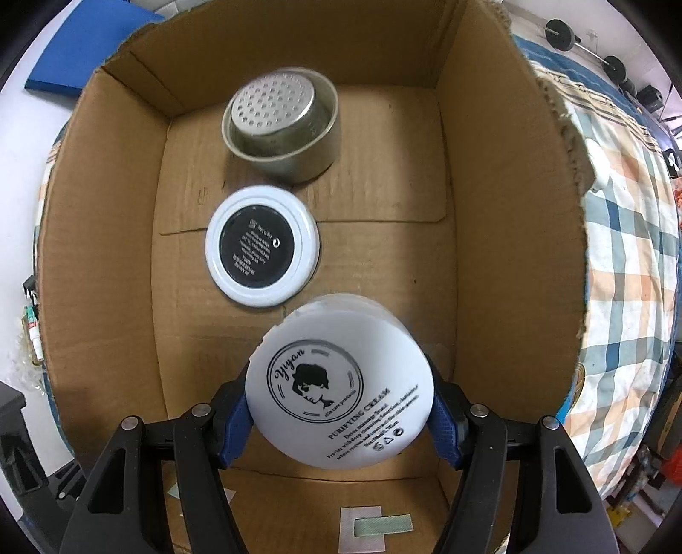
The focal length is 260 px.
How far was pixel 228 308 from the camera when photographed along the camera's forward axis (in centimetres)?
17.9

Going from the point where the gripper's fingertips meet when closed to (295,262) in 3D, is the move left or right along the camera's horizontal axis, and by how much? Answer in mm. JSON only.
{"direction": "left", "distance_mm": 26}

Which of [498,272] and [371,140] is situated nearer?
[498,272]

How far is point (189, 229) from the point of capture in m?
0.178

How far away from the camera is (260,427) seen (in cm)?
8.9

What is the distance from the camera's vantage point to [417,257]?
167 millimetres

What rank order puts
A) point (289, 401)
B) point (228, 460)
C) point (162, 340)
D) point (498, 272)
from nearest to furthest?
point (228, 460), point (289, 401), point (498, 272), point (162, 340)

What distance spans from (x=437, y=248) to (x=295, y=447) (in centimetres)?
14.4

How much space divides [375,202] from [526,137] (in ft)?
0.352

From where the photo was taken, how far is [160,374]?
0.185m

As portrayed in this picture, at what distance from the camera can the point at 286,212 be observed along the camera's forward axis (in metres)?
0.143

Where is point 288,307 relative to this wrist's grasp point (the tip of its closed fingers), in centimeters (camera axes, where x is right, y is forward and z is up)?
(-3.6, 4.7, 2.4)

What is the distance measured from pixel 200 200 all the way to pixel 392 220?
146 mm

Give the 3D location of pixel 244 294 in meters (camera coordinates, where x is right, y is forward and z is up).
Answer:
(-0.058, 0.154, -0.003)

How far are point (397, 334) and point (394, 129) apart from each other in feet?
0.508

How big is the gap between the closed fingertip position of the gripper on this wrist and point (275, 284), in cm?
5.9

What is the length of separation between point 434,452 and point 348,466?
4.91 inches

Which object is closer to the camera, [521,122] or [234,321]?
[521,122]

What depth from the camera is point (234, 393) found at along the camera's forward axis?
8.5cm

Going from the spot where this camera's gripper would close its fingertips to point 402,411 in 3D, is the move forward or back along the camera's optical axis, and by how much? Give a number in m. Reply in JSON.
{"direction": "back", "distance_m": 0.046}

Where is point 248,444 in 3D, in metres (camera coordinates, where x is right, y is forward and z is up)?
(-0.075, 0.182, -0.129)

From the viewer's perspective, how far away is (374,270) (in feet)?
0.556

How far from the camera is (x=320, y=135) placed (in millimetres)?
124

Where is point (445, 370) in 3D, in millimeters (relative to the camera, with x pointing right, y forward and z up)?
(74, 167, -57)

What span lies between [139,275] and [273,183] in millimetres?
133

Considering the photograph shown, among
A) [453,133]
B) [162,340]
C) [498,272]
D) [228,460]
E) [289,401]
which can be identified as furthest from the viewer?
[162,340]

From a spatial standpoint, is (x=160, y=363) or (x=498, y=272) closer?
(x=498, y=272)
